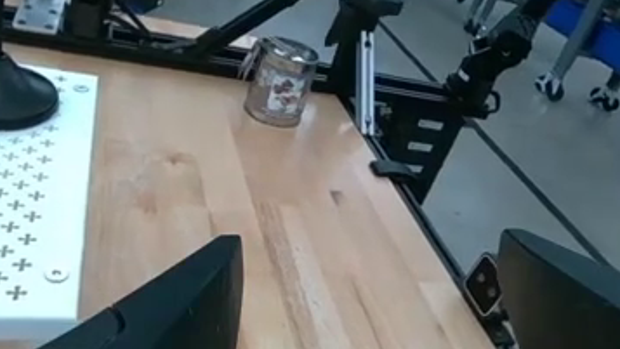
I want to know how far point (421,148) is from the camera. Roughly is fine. About 96 cm
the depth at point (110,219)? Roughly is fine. About 48 cm
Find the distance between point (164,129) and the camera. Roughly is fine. About 63 cm
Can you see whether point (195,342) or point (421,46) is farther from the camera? Point (421,46)
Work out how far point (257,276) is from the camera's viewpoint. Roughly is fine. About 48 cm
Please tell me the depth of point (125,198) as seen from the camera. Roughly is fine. About 51 cm
